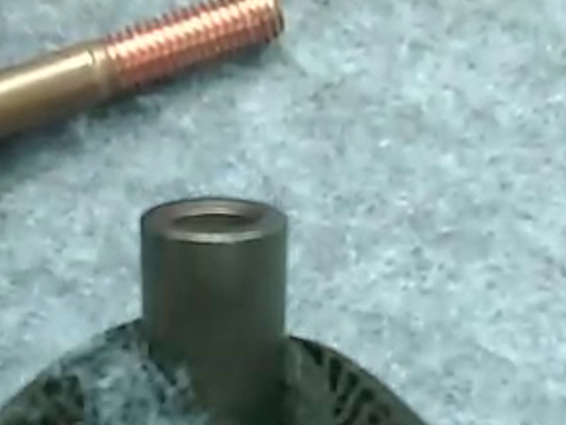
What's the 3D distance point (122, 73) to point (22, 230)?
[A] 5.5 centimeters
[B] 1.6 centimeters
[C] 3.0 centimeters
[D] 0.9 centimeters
C
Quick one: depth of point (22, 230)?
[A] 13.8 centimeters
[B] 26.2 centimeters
A
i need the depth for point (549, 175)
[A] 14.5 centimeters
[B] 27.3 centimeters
A
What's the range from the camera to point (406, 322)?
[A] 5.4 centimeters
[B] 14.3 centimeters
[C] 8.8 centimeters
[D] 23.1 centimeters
B
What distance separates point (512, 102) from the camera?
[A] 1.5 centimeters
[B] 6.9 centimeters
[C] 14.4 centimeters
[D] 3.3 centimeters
C
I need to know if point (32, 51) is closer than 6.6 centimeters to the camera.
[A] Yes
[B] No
B
